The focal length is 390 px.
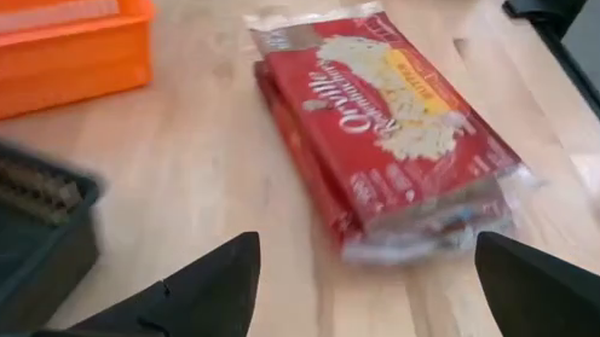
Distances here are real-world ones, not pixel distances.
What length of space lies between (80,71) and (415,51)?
0.703ft

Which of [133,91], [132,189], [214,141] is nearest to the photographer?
[132,189]

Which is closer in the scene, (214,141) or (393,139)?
(393,139)

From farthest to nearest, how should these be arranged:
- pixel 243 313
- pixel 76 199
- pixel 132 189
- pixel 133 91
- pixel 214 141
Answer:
pixel 133 91 → pixel 214 141 → pixel 132 189 → pixel 76 199 → pixel 243 313

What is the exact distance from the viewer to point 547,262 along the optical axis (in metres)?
0.080

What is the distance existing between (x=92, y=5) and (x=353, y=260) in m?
0.280

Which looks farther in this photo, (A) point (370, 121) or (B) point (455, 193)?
(A) point (370, 121)

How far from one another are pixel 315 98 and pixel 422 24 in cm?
18.3

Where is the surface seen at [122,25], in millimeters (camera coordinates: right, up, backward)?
(-101, 82, -234)

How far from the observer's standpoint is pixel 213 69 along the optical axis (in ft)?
0.983

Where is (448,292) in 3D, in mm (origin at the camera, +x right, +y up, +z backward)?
(77, -65, -197)

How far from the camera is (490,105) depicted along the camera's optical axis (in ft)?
0.940

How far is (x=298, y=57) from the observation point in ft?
0.835

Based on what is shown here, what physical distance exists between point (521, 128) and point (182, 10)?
0.292 meters

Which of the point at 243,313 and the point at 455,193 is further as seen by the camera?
the point at 455,193

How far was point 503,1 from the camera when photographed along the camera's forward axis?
1.262 ft

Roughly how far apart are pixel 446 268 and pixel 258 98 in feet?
0.554

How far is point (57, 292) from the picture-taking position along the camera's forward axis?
17.0cm

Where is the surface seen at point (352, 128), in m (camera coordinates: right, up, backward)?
(0.029, 0.022, -0.213)

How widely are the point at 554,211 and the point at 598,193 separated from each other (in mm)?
39

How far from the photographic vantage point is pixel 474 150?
0.205 metres

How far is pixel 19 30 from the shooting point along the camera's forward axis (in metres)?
0.307

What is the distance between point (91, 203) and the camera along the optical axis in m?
0.169
